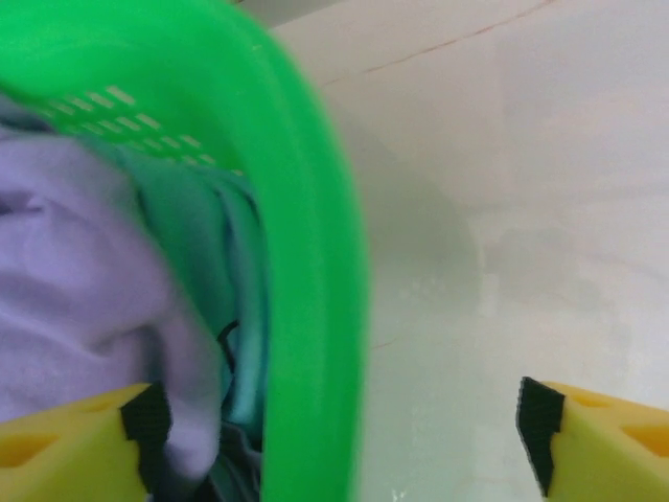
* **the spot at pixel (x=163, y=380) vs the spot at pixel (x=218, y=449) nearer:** The spot at pixel (x=163, y=380)
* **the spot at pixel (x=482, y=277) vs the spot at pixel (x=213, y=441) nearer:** The spot at pixel (x=213, y=441)
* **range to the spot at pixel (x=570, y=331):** 13 cm
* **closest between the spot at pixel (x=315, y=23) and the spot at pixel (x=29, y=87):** The spot at pixel (x=29, y=87)
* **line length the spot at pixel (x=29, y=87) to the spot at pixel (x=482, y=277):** 14 cm
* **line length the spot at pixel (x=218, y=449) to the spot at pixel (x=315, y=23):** 16 cm
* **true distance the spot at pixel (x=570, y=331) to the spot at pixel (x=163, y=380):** 12 cm
